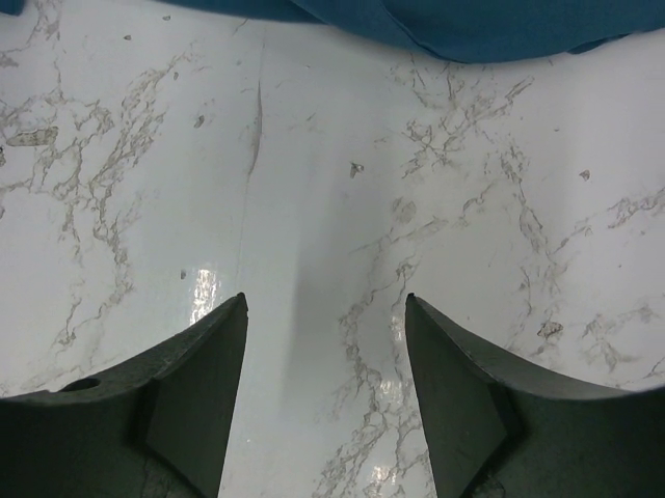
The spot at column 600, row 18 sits 20.6cm from the camera.
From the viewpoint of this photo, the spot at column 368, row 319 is 20.4cm away.
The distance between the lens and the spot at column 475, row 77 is 21.1cm.
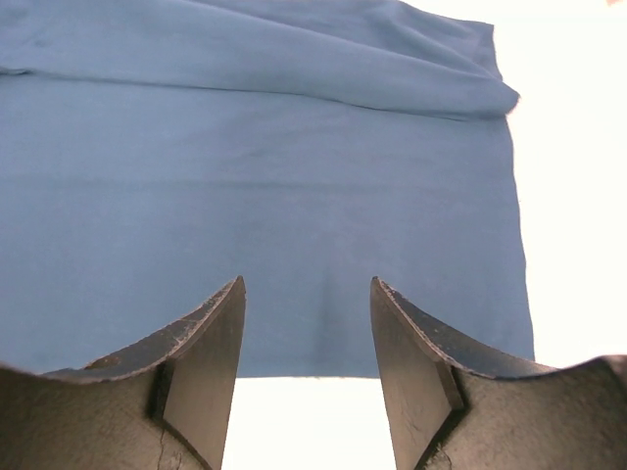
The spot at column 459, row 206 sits 30.1cm from the camera.
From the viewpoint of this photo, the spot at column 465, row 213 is 29.9cm away.
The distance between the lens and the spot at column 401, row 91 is 33.4cm.
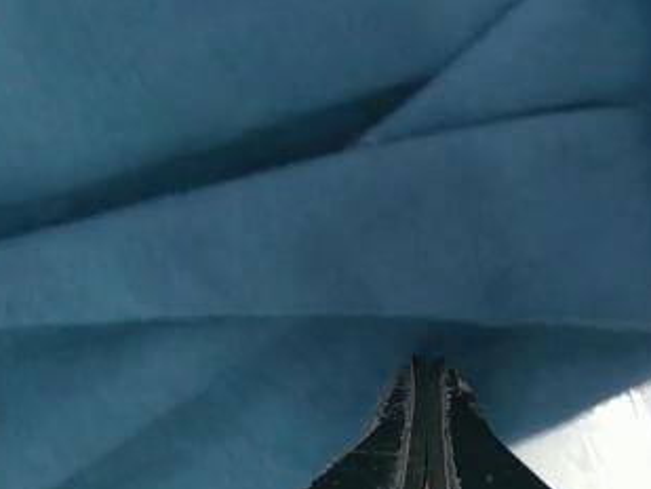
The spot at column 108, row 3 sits 14.0cm from the camera.
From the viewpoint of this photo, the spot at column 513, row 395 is 14.5cm away.
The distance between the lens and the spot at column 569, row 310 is 13.4cm.
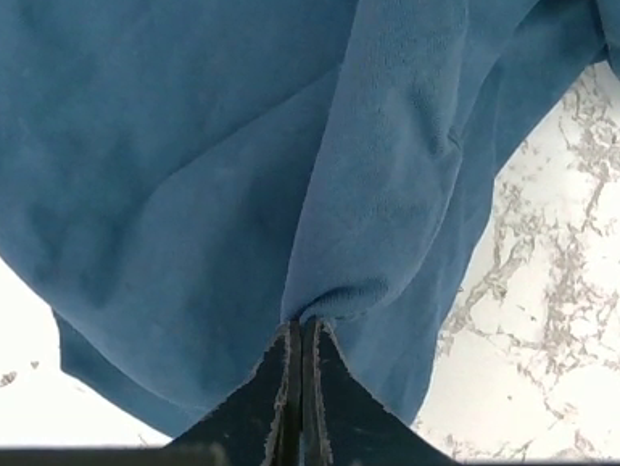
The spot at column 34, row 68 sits 24.5cm from the camera.
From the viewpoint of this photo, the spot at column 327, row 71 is 23.7cm away.
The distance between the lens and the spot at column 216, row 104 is 24.2cm.
